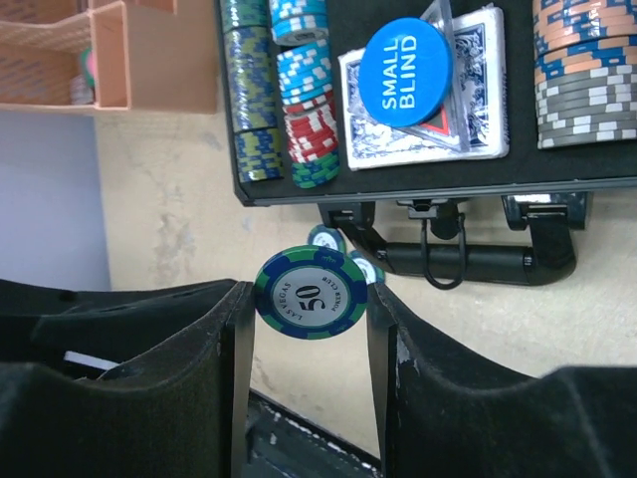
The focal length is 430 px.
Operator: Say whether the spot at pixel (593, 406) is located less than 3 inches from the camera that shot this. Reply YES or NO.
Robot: YES
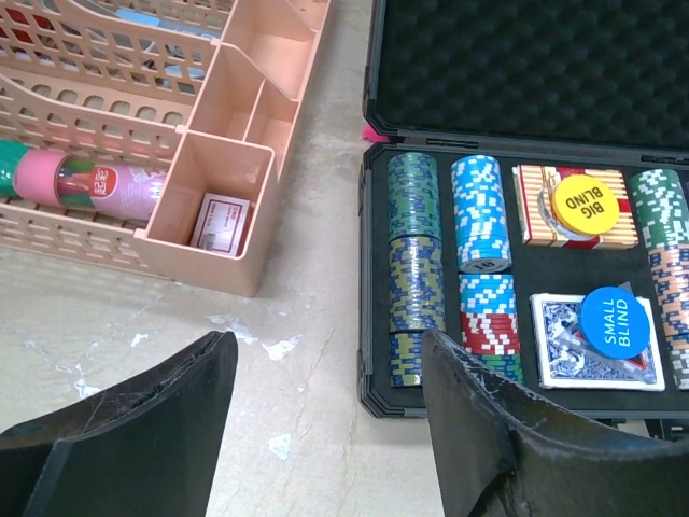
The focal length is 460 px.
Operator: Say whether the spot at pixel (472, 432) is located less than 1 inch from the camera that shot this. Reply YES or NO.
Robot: NO
